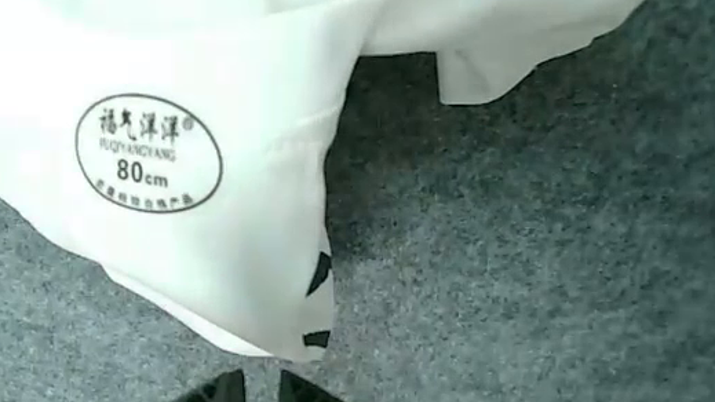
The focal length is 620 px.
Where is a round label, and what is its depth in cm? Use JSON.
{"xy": [149, 157], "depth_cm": 11.5}
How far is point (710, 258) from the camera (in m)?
0.189
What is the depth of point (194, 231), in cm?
11.8
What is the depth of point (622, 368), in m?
0.202
